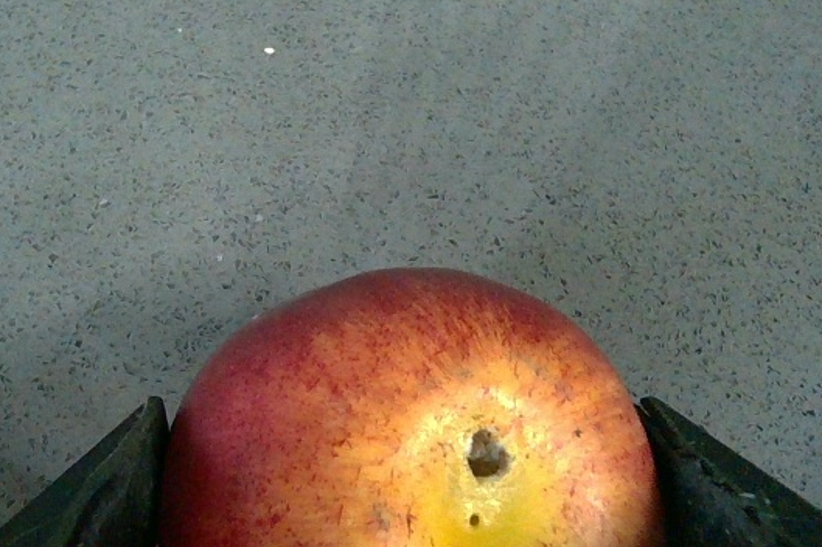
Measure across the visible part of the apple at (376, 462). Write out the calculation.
Physical size ≈ 6.7 cm
Edges: (167, 462), (653, 462)
Size in pixels = 653 − 167 = 486 px
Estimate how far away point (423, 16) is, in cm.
30.8
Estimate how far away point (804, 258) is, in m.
0.257
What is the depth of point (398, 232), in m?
0.239
